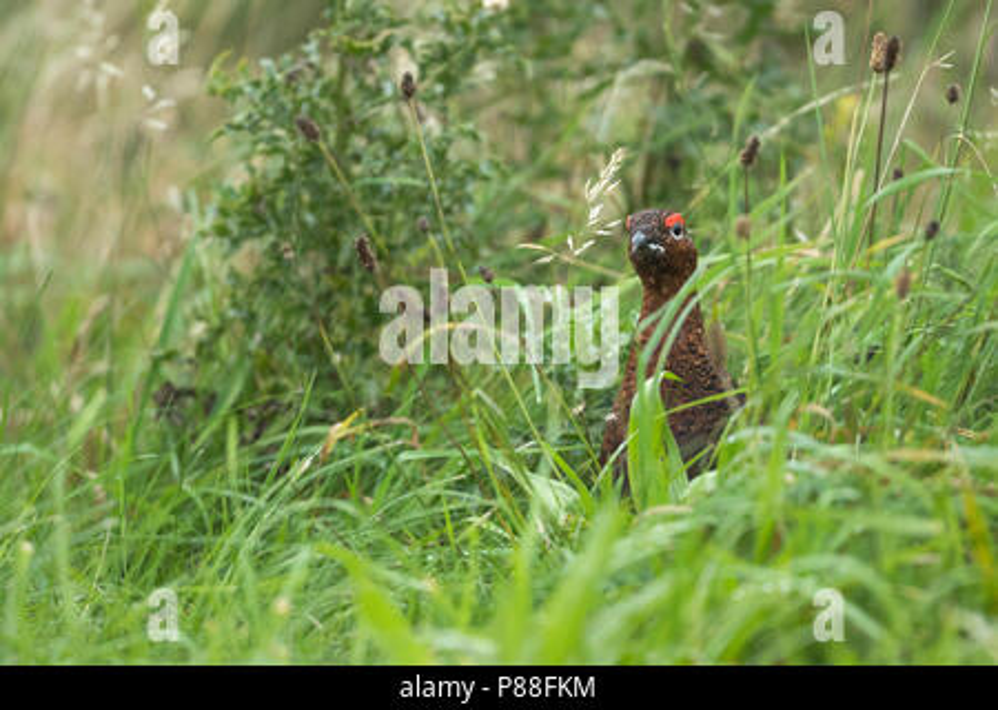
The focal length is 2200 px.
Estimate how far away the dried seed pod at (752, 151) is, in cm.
403.3
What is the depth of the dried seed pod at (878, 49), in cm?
414.8
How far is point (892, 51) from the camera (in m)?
4.012
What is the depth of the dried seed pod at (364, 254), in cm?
407.0
